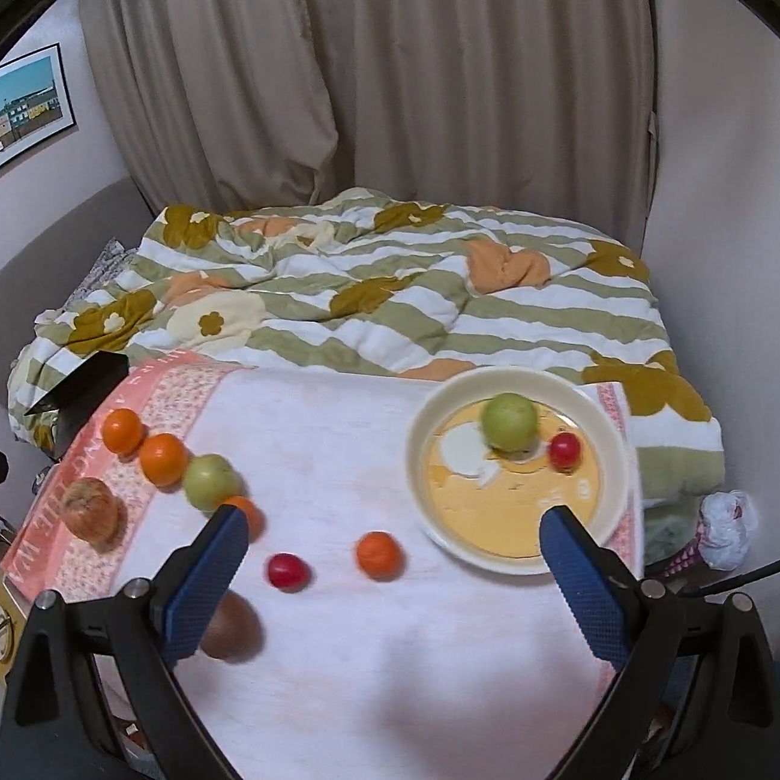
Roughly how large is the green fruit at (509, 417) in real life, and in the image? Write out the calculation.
Real size ≈ 5.0 cm
Edge pixels: (509, 392), (509, 451)
Apparent size = 451 - 392 = 59 px
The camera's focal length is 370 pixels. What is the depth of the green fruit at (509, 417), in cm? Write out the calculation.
Distance from the camera = focal length * real size / apparent size = 370 * 5.0 / 59 = 31.4 cm
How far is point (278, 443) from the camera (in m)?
0.359
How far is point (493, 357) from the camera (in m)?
0.622
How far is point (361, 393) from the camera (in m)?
0.391
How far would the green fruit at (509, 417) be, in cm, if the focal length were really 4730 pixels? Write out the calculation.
Distance from the camera = focal length * real size / apparent size = 4730 * 5.0 / 59 = 400.8 cm
